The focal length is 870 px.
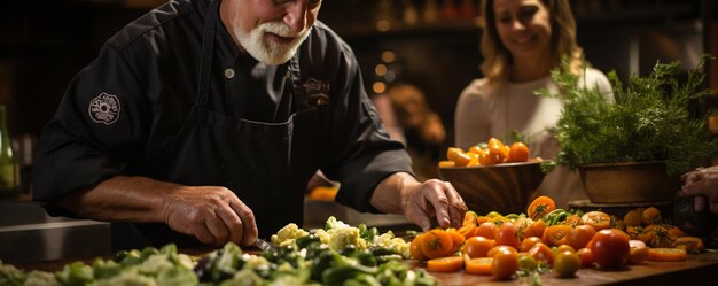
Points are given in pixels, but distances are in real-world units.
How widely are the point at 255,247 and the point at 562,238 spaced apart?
829mm

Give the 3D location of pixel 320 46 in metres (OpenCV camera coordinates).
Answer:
(-0.13, -0.33, 2.98)

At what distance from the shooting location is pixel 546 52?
4.07 metres

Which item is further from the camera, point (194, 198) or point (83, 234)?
point (83, 234)

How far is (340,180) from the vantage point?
9.99 ft

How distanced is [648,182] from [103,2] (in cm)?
534

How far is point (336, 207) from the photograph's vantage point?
4.07m

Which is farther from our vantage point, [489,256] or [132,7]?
[132,7]

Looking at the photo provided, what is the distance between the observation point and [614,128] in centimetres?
274

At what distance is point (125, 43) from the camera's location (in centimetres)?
261

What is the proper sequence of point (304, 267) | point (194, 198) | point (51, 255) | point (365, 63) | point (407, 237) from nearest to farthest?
1. point (304, 267)
2. point (194, 198)
3. point (407, 237)
4. point (51, 255)
5. point (365, 63)

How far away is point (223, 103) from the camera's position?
271 centimetres

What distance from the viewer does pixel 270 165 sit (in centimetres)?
277

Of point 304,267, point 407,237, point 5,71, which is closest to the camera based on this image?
point 304,267

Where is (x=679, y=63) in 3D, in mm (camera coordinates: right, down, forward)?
(998, -246, 2693)

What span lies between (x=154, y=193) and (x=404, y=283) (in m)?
0.91

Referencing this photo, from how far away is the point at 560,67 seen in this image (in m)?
4.05

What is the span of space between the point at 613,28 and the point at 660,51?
1513mm

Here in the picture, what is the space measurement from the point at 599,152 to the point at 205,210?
1329 mm

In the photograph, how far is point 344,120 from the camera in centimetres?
301

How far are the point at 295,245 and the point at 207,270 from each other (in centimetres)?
44

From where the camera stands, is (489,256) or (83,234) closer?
(489,256)

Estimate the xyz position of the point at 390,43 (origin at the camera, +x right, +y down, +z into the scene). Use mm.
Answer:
(324, -1024, 8883)
